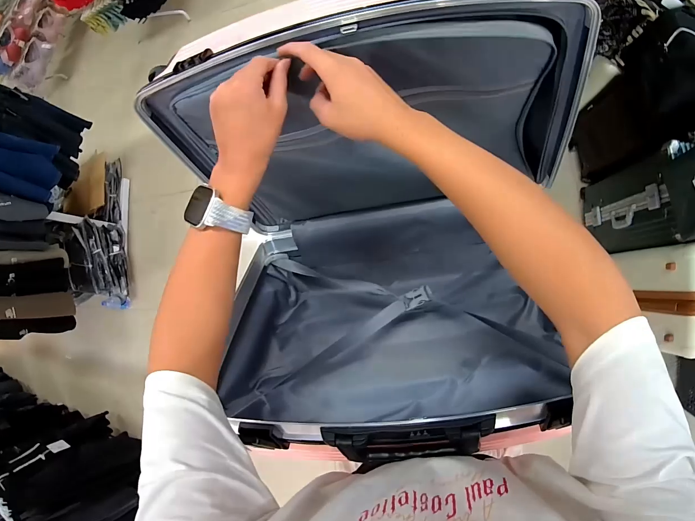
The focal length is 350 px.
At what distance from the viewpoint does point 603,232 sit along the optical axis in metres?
1.07

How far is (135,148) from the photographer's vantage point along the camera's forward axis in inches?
60.64

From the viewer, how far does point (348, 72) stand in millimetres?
288

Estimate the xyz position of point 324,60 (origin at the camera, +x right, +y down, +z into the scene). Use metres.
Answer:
(-0.024, -0.189, 0.289)

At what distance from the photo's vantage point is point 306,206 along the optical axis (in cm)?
64.8

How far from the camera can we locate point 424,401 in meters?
0.50

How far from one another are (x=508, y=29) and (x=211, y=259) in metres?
0.40

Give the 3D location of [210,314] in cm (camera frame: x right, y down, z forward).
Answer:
(-12.5, 5.0, 29.6)

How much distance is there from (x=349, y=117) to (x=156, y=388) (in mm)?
297

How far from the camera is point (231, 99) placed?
0.27 meters

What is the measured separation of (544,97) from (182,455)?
61.0 cm

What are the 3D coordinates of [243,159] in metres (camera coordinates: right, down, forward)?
(-0.098, -0.093, 0.302)

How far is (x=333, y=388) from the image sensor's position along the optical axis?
570 millimetres

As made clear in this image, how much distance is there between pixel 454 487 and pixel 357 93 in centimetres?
37.1

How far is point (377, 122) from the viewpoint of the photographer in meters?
0.29

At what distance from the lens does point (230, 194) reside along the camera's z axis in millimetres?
307

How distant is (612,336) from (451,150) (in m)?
0.20
